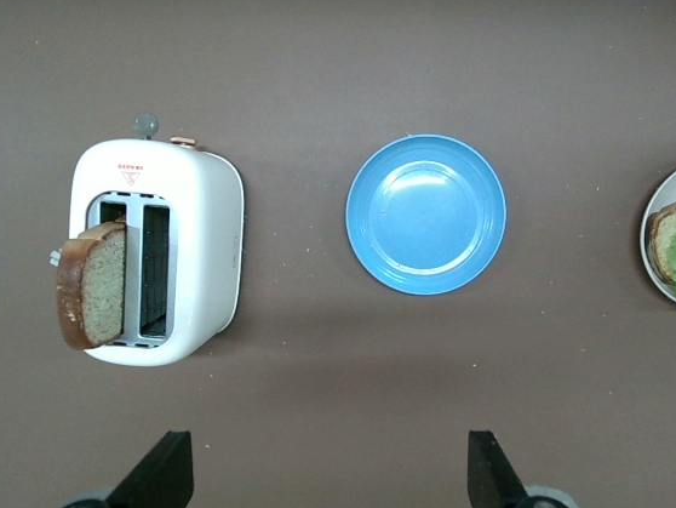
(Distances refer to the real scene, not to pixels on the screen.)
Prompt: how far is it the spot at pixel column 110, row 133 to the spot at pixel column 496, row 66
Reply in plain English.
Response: Roughly 493 millimeters in a straight line.

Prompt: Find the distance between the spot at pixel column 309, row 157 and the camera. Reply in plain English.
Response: Approximately 601 millimeters.

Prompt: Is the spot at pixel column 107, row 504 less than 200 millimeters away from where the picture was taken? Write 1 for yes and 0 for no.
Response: 1

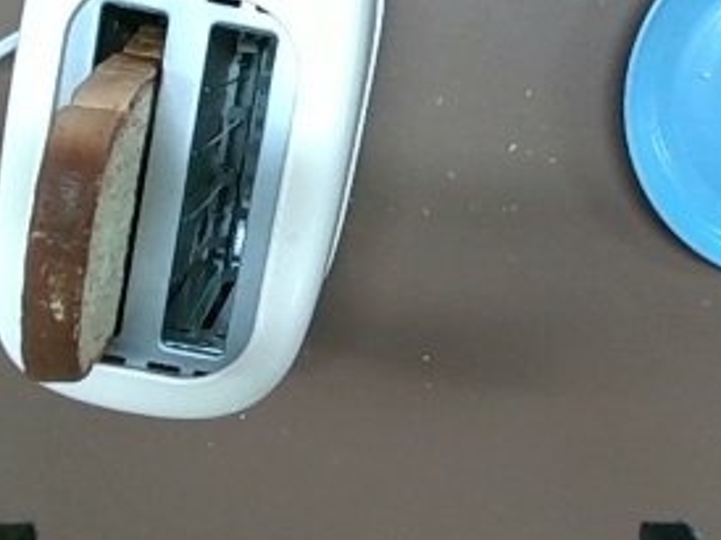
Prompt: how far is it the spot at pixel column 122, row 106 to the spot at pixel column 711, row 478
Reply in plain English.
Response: Roughly 419 millimeters in a straight line.

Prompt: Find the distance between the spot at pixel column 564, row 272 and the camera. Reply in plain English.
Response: Approximately 564 millimeters.

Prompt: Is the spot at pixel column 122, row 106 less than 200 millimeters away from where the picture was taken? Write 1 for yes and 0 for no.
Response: 0

